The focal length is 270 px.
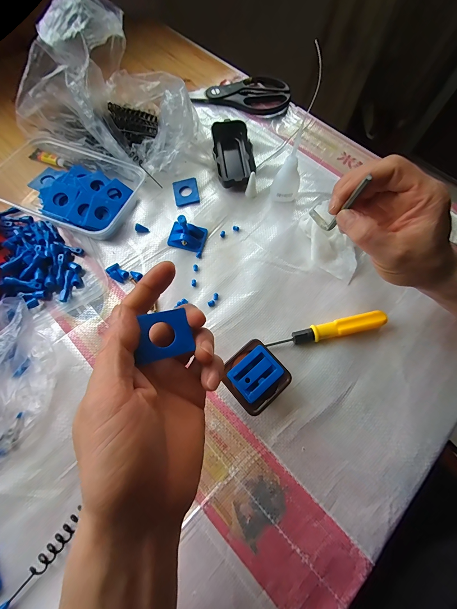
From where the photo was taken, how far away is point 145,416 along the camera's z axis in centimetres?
14.3

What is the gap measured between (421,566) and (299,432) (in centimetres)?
17.9

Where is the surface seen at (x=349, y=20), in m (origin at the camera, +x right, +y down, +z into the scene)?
(0.495, -1.164, 1.052)

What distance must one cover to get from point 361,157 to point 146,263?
1.140 feet

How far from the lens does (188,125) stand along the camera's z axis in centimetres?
34.1

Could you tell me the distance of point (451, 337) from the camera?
30.7cm

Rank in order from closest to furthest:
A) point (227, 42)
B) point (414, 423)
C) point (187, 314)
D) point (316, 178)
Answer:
point (187, 314), point (414, 423), point (316, 178), point (227, 42)

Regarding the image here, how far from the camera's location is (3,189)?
364mm

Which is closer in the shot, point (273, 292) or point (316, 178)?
point (273, 292)

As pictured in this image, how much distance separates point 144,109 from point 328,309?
0.405 metres

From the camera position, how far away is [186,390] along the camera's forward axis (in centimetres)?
19.8

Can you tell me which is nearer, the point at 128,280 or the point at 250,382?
the point at 250,382

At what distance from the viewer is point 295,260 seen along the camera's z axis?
0.334m

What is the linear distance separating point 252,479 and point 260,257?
0.229 meters

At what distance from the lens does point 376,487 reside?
0.256 metres

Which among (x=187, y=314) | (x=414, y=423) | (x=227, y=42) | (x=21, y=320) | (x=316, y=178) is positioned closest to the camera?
(x=187, y=314)

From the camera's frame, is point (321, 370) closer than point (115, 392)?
No

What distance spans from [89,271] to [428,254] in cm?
34.5

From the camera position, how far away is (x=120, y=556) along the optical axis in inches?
5.40

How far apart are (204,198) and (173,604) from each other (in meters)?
0.369

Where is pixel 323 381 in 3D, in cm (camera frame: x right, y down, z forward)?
(9.7, 7.8, 28.7)

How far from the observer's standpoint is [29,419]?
0.265 meters

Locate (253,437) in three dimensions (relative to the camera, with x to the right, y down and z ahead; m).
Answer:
(0.023, 0.124, 0.267)
